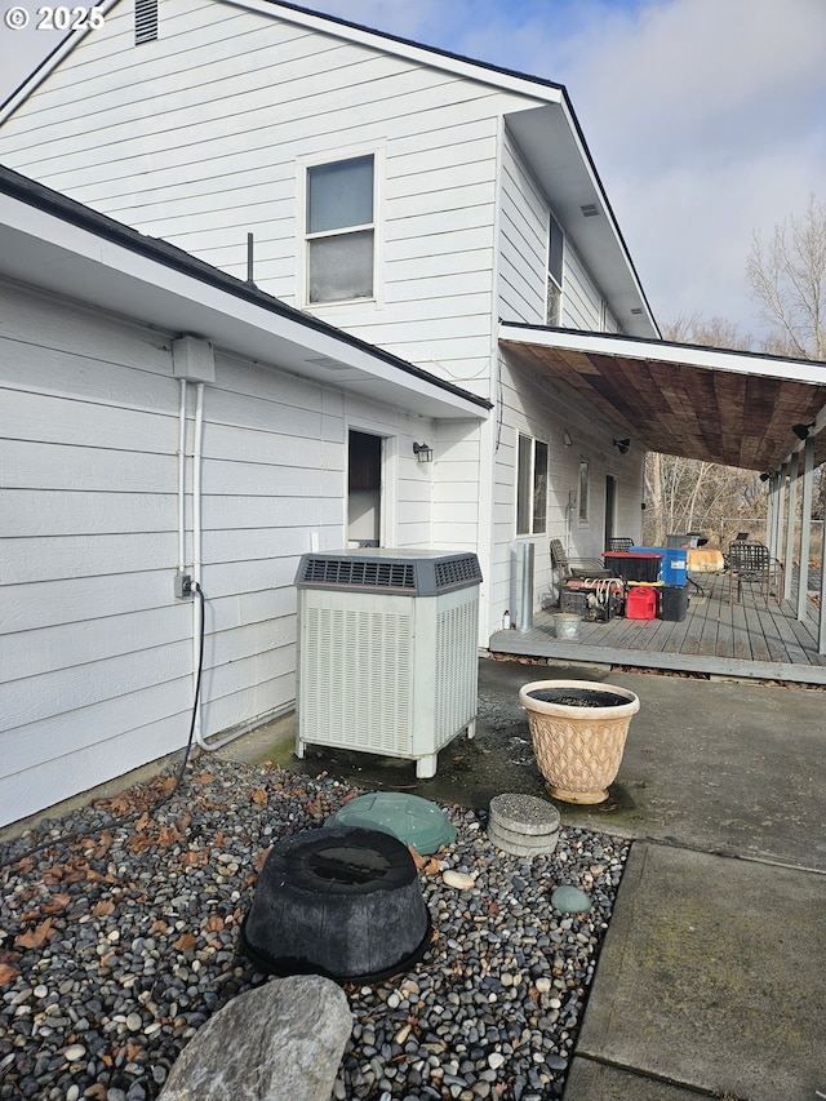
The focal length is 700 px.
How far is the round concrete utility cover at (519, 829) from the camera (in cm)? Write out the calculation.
Opposite edges: (487, 825), (560, 825)
Real size ≈ 29.3 cm
Size in the image = 560 - 487 = 73 px
Distance = focal length * real size / size in the image = 700 * 29.3 / 73 = 281.0 cm
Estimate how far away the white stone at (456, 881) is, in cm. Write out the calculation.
Opposite edges: (442, 876), (474, 884)
Real size ≈ 12.4 cm
Size in the image = sqrt((474 - 442)^2 + (884 - 876)^2) = 33 px
Distance = focal length * real size / size in the image = 700 * 12.4 / 33 = 263.0 cm
